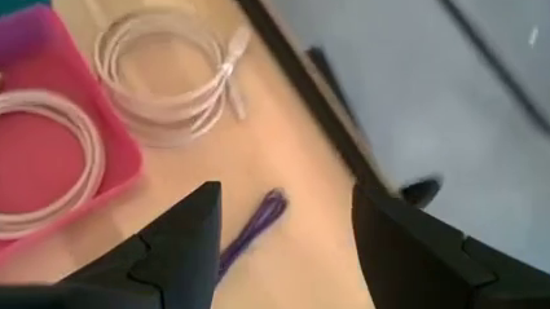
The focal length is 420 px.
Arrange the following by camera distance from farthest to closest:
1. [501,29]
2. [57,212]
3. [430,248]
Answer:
[501,29], [57,212], [430,248]

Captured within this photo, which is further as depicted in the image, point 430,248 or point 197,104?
point 197,104

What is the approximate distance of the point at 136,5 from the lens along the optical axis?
462 mm

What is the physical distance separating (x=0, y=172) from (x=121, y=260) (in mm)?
390

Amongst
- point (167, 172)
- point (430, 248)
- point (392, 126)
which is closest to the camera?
point (430, 248)

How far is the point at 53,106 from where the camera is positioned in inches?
15.56

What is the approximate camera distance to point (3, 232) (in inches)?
13.91

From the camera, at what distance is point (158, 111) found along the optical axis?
438 millimetres

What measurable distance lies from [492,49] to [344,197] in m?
1.58

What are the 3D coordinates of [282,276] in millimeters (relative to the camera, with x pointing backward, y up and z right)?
(-433, -122, 7)

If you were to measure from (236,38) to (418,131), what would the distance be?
1202 millimetres

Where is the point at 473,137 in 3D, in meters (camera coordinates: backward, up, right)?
(-1.601, 0.065, 0.735)

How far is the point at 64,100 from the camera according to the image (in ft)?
1.30

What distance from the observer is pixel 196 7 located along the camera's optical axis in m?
0.48

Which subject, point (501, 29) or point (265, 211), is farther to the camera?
point (501, 29)

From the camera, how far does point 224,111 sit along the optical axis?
0.46m

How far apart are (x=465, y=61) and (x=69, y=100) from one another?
1.63 metres

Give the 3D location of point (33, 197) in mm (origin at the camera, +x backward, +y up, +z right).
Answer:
(-381, -40, -226)

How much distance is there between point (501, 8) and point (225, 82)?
1.79m

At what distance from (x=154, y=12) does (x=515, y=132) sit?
1604mm

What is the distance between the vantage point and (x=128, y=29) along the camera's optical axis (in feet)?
1.48

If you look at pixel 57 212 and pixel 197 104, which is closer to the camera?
pixel 57 212

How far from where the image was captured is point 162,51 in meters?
0.46
